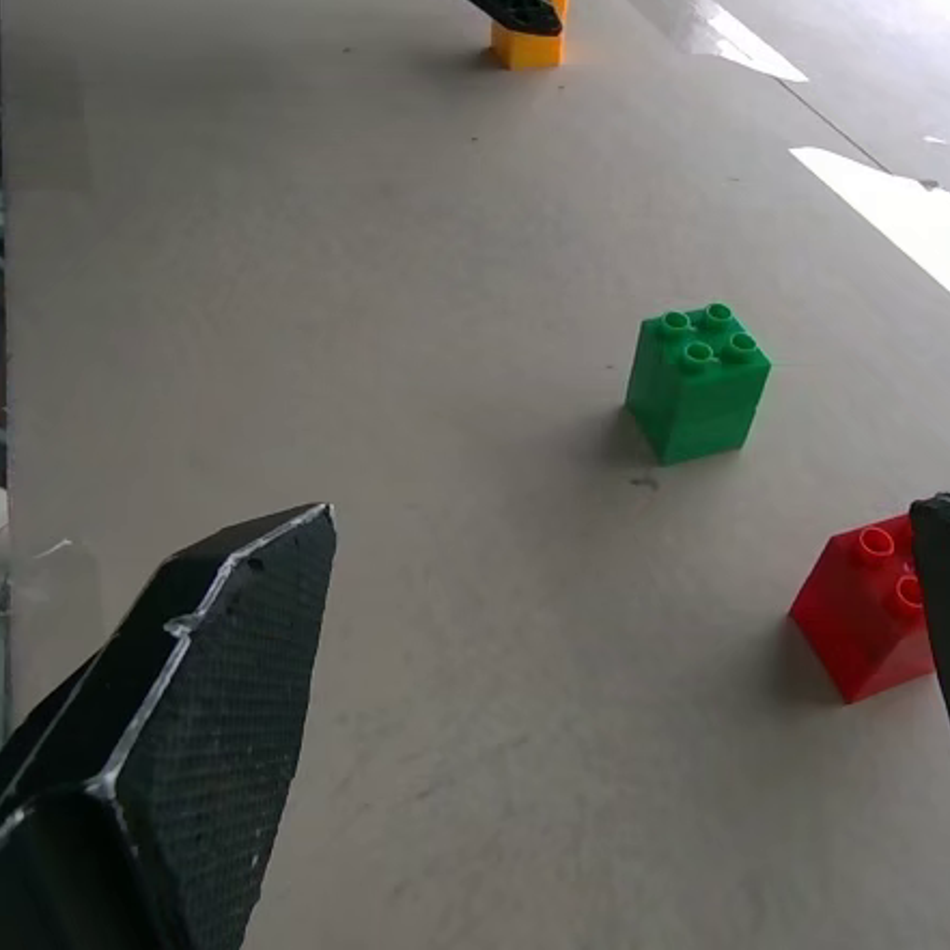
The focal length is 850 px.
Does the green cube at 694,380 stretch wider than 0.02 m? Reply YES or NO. YES
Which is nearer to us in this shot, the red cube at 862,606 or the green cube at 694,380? The red cube
